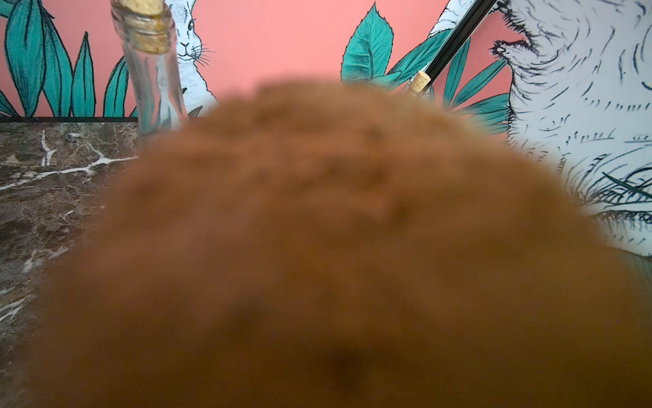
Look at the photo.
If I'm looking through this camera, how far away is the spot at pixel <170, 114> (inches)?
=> Estimated at 6.5 in.
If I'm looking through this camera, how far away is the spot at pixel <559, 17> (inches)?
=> Estimated at 18.7 in.
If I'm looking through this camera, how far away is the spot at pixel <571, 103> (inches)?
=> Estimated at 18.7 in.
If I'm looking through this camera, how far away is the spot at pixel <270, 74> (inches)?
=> Estimated at 20.6 in.
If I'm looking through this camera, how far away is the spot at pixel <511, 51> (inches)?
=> Estimated at 21.5 in.
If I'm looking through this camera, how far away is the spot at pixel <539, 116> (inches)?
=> Estimated at 20.5 in.
